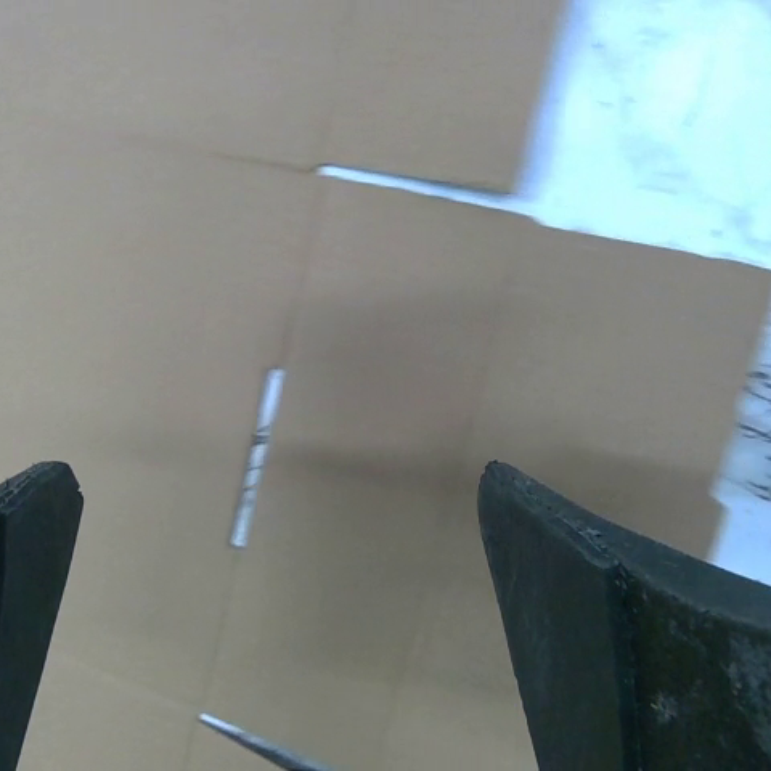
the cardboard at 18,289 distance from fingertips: 14.4cm
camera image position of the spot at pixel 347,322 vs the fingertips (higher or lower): higher
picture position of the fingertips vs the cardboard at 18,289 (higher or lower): lower
